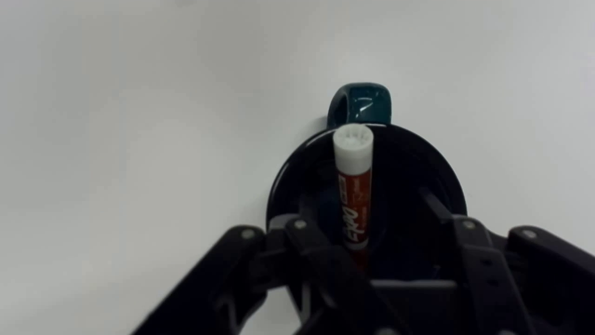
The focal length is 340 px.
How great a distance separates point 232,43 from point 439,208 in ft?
0.634

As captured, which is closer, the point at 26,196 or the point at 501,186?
the point at 26,196

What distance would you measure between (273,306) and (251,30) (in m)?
0.207

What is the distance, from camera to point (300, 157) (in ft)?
0.569

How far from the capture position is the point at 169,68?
25.0 cm

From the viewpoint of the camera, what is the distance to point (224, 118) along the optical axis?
25.3 cm

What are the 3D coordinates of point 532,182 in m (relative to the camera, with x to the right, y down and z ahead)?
(0.191, 0.011, 0.281)

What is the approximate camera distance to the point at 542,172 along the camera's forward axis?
0.926 ft

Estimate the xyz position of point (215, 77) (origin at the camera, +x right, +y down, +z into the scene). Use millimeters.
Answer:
(-63, -68, 254)

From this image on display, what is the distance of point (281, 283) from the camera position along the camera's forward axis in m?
0.121

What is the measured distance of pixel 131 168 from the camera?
0.245 meters

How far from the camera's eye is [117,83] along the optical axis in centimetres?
24.6

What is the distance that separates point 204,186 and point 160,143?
0.147 feet

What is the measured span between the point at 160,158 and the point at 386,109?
161 mm

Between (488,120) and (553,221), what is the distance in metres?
0.100

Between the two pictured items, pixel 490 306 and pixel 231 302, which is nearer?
pixel 490 306

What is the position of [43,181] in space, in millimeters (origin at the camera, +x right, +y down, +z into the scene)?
(-179, 8, 238)

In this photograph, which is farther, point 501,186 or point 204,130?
point 501,186

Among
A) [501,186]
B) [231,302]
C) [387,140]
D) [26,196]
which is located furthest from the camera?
[501,186]

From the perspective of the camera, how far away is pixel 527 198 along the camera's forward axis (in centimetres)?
28.1

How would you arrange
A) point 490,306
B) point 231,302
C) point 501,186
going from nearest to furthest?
point 490,306, point 231,302, point 501,186

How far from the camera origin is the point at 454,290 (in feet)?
0.308

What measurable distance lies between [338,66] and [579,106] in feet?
0.681
